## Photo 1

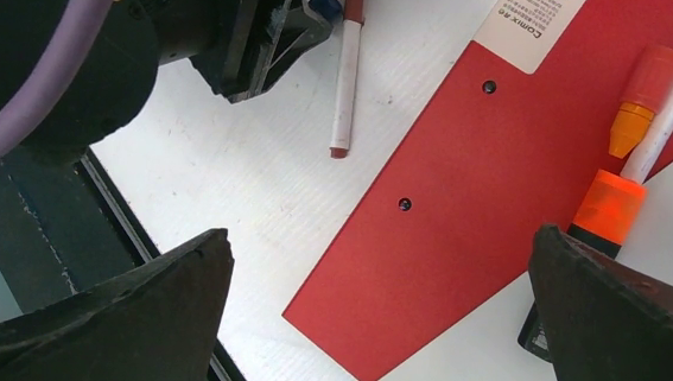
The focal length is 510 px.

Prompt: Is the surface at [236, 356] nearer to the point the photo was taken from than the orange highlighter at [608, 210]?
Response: No.

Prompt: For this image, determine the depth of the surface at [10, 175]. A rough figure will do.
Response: 50 cm.

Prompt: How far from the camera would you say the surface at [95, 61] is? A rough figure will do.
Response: 16 cm.

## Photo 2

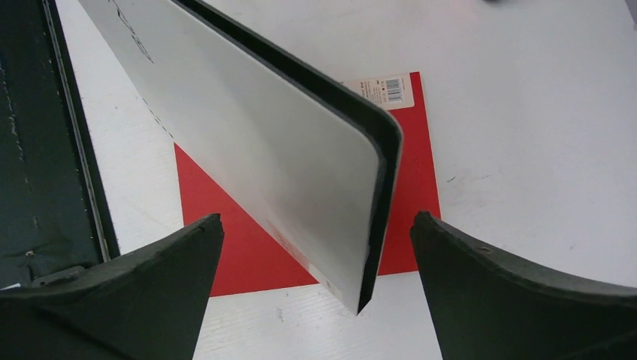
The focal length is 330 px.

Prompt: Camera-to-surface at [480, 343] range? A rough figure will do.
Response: 9 cm.

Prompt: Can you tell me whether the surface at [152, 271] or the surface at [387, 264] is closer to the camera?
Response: The surface at [152, 271].

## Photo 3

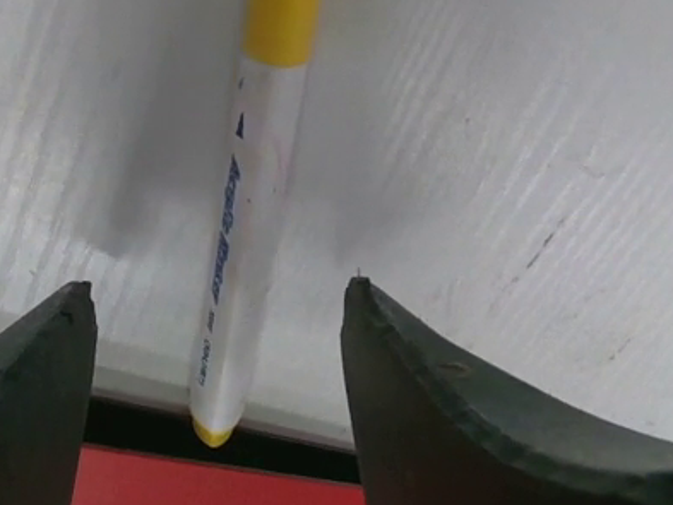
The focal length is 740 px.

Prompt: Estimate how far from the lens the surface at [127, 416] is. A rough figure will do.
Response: 17 cm.

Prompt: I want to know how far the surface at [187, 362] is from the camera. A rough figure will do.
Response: 17 cm.

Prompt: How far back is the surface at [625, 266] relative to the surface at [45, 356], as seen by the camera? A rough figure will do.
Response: 7 cm.

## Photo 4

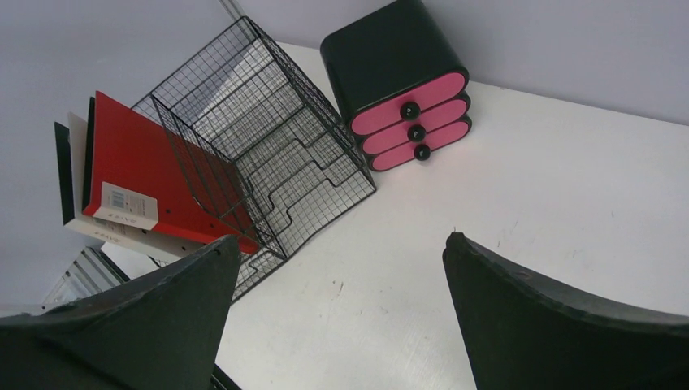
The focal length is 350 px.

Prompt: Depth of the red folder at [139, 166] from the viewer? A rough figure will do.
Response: 54 cm.

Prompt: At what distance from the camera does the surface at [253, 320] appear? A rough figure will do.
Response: 63 cm.

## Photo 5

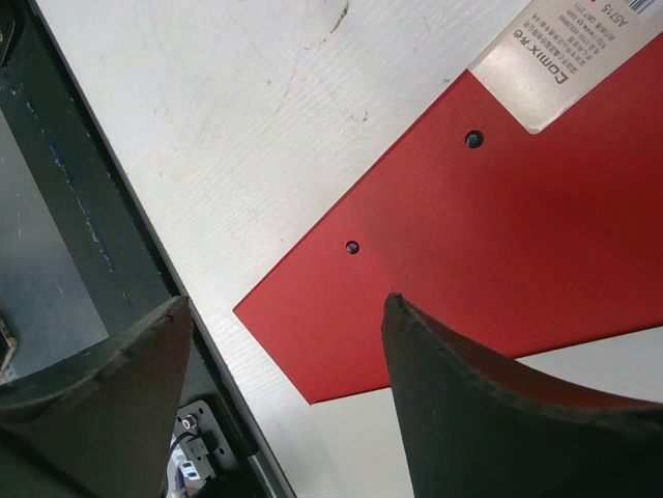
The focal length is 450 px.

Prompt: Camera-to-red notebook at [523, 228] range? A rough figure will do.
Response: 21 cm.

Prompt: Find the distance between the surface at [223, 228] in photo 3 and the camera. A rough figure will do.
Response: 16 cm.

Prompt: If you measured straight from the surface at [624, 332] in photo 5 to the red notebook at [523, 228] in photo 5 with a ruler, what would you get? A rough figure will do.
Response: 6 cm.

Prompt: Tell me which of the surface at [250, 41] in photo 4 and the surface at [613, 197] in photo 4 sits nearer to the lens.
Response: The surface at [613, 197] in photo 4.

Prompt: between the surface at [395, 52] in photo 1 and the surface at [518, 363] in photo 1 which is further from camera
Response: The surface at [395, 52] in photo 1.

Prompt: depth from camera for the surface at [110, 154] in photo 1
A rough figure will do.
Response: 44 cm.

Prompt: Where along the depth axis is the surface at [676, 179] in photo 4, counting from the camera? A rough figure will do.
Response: 49 cm.

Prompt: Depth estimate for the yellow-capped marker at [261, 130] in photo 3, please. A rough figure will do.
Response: 14 cm.

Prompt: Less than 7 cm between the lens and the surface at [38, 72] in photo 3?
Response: No.

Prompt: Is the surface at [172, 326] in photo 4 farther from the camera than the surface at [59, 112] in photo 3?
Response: No.

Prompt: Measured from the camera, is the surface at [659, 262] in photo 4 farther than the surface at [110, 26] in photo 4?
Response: No.

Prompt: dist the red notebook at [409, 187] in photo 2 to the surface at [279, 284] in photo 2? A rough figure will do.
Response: 19 cm.

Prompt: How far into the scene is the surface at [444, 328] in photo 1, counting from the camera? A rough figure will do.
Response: 30 cm.

